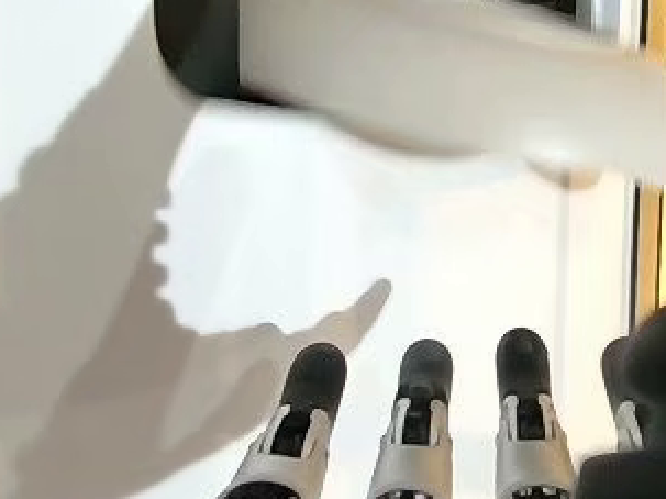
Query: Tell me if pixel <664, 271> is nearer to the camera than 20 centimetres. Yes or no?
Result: No.
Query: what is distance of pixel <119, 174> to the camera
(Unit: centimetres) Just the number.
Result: 14.6
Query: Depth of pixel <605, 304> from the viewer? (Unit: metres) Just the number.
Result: 0.494
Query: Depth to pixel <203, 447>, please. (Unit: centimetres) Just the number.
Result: 17.5
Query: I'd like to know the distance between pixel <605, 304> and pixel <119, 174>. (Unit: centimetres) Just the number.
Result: 43.2
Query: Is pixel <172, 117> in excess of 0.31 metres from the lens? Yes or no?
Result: No.
